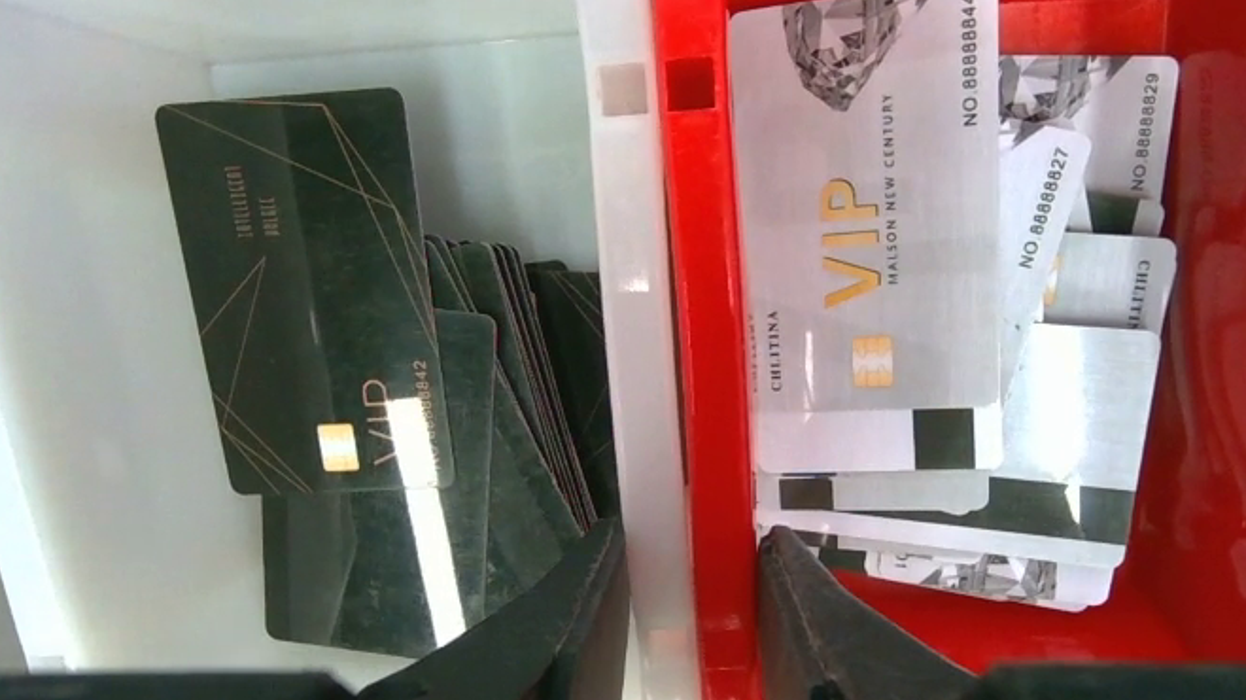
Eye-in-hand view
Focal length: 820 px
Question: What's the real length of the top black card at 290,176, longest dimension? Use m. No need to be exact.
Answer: 0.08 m

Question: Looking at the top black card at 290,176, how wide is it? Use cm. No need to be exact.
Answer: 5 cm

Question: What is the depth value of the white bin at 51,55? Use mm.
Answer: 143 mm

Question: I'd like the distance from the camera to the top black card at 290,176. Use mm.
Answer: 169 mm

